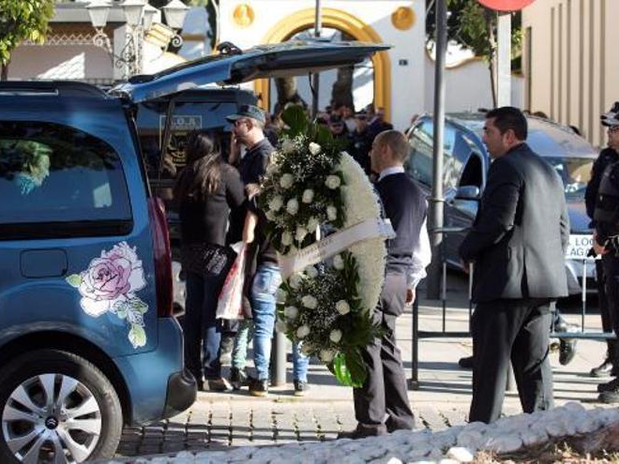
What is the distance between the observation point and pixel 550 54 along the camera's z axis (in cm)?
3448

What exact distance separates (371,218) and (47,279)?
163cm

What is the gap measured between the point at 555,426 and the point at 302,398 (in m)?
3.59

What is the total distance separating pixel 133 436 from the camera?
823cm

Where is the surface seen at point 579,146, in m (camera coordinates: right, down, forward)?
(3.08, -0.98, 15.89)

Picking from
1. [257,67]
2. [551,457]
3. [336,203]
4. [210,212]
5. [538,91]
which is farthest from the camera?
[538,91]

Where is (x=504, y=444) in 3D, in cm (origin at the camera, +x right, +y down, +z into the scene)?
(79, 86, 565)

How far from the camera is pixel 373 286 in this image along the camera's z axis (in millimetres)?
6783

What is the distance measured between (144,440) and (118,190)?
1.82 meters

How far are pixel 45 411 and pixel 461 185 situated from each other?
8844mm

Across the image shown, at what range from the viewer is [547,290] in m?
7.12

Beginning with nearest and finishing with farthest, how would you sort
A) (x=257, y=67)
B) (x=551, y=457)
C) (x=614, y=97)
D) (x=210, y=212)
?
(x=551, y=457)
(x=257, y=67)
(x=210, y=212)
(x=614, y=97)

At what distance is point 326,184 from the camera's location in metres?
6.70

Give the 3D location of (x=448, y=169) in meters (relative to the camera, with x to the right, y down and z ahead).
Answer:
(1.58, -0.71, 15.75)

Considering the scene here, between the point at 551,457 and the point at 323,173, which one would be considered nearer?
the point at 551,457

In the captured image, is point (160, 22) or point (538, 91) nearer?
point (160, 22)

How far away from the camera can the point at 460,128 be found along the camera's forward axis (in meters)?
15.9

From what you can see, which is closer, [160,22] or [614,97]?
[614,97]

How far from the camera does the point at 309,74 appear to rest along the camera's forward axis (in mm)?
8844

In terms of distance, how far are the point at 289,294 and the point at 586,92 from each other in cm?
2287

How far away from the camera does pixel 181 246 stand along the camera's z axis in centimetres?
970

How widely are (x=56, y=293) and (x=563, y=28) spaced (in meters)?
26.9

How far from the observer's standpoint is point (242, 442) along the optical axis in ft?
26.3
